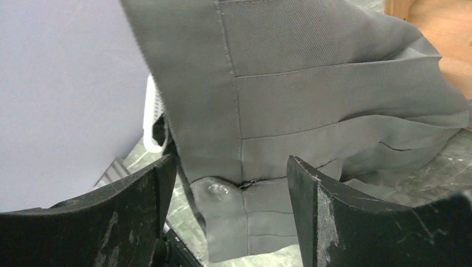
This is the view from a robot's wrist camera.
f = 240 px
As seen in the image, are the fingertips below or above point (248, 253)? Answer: above
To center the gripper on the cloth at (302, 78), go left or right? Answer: right
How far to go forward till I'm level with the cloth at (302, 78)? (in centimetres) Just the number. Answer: 4.4
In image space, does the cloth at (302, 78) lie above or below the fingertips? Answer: above
